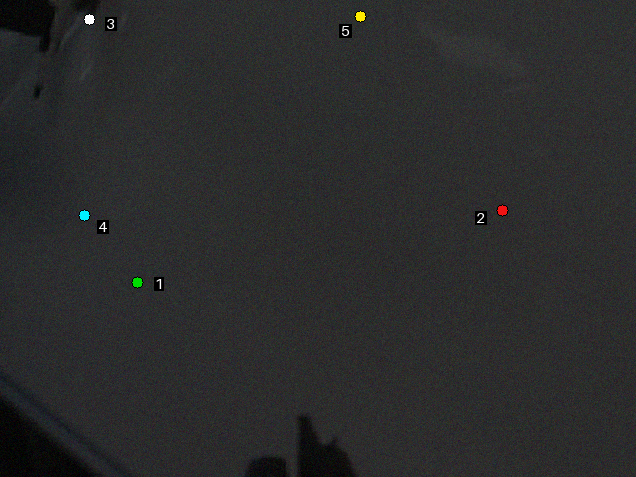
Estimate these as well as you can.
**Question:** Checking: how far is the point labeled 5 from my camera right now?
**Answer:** 0.510 meters.

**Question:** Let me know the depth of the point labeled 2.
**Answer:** 0.458 meters.

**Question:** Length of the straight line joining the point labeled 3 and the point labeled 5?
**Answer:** 0.222 meters.

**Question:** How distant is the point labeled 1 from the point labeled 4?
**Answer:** 0.069 meters.

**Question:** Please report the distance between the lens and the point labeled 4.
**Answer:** 0.639 meters.

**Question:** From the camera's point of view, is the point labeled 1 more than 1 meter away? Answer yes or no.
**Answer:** No.

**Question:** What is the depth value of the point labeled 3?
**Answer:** 0.638 meters.

